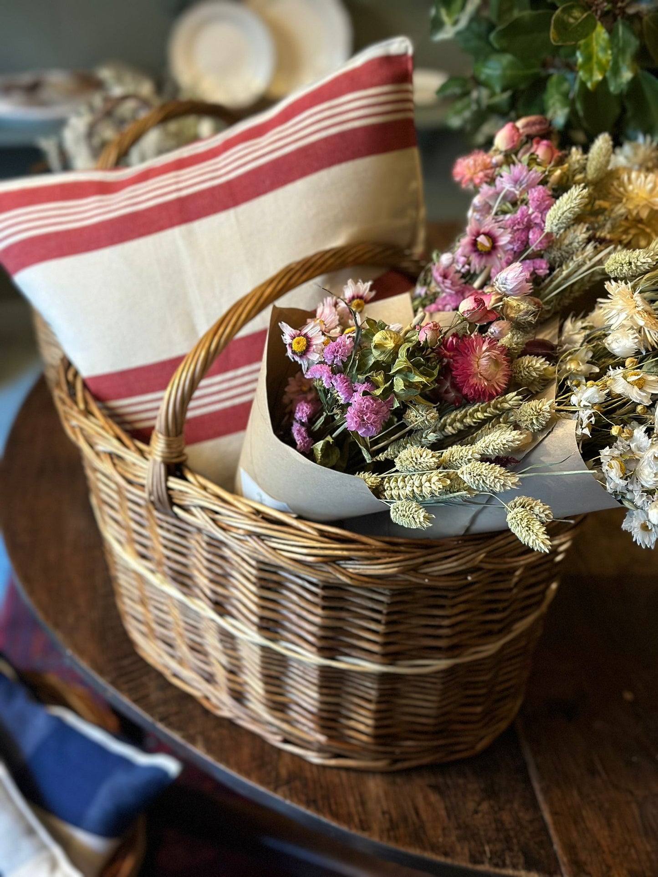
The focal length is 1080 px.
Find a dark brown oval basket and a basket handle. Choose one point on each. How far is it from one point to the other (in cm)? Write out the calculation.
Dark brown oval basket: at (307, 588), depth ≈ 86.4 cm
Basket handle: at (226, 333), depth ≈ 86.8 cm
Difference across the image ≈ 21.4 cm
Depth difference = 86.8 - 86.4 = 0.4 cm
Distance = √(difference across the image² + depth difference²) = √(21.4² + 0.4²) = 21.4 cm
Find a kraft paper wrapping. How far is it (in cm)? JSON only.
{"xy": [352, 493], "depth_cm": 78.6}
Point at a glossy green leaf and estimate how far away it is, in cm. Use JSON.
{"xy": [622, 57], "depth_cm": 97.3}
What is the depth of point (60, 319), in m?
1.033
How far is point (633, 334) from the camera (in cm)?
73.9
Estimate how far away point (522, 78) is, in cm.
107.3
